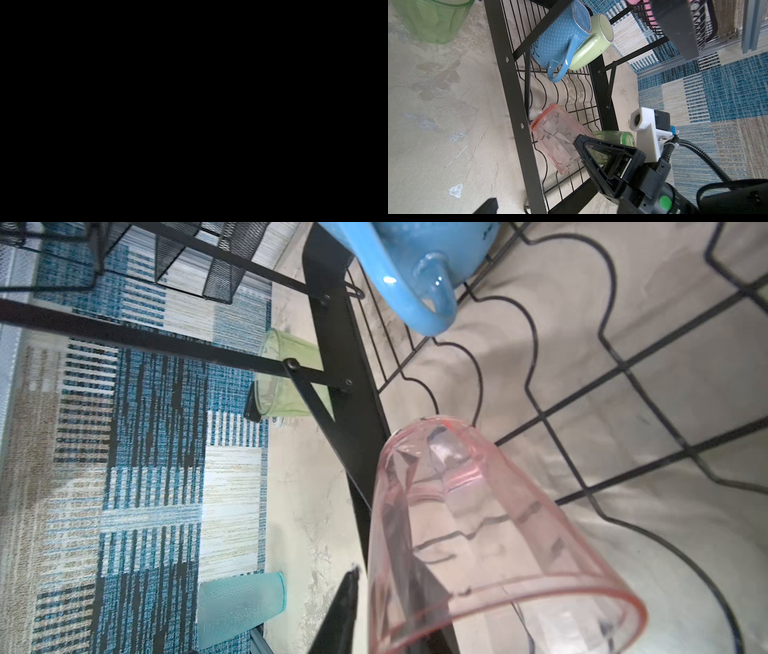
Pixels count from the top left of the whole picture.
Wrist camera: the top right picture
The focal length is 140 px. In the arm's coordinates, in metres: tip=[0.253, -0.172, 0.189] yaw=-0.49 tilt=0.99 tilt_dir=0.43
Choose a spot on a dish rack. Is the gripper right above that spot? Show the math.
Dish rack: pixel (514, 93)
Where the gripper would land: (480, 184)
Error right in the image ≈ 0.018 m
Error up in the image ≈ 0.126 m
Image right, in the arm's axes = (cos(yaw), sin(yaw)) = (cos(-0.49), sin(-0.49)) = (0.882, -0.471)
Image up, in the arm's axes = (-sin(yaw), cos(yaw)) = (0.471, 0.882)
Move = error right × image right + error up × image up = 0.018 × (0.882, -0.471) + 0.126 × (0.471, 0.882) = (0.075, 0.103) m
Goal = tip + move = (0.253, -0.172) + (0.075, 0.103) = (0.328, -0.069) m
Distance to move = √(0.075² + 0.103²) = 0.127 m
Lined up (within 0.02 m)? 0.127 ≥ 0.02, so no
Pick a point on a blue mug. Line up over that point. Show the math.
Blue mug: pixel (560, 37)
Where the gripper would land: (480, 184)
Error right in the image ≈ 0.068 m
Error up in the image ≈ 0.220 m
Image right, in the arm's axes = (cos(yaw), sin(yaw)) = (cos(-0.49), sin(-0.49)) = (0.882, -0.471)
Image up, in the arm's axes = (-sin(yaw), cos(yaw)) = (0.471, 0.882)
Move = error right × image right + error up × image up = 0.068 × (0.882, -0.471) + 0.220 × (0.471, 0.882) = (0.164, 0.162) m
Goal = tip + move = (0.253, -0.172) + (0.164, 0.162) = (0.417, -0.010) m
Distance to move = √(0.164² + 0.162²) = 0.231 m
Lined up before the move (within 0.02 m)? 0.231 ≥ 0.02, so no
